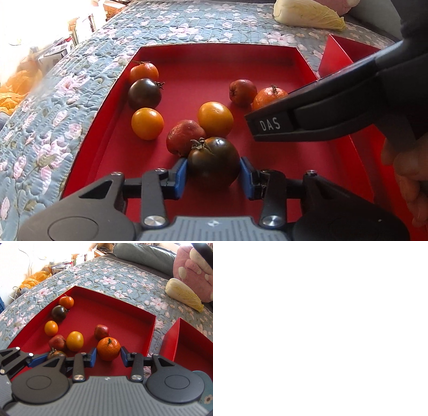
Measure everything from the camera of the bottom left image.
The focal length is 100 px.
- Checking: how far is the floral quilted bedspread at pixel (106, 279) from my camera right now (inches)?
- 14.3 in
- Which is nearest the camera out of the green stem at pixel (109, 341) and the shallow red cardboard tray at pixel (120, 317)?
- the green stem
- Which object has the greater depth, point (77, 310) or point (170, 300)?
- point (170, 300)
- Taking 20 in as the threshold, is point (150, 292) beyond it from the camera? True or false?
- false
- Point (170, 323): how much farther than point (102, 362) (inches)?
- 2.9 in
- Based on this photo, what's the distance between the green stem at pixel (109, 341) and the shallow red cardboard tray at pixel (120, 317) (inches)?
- 4.3 in
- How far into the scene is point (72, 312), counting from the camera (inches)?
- 9.3 in
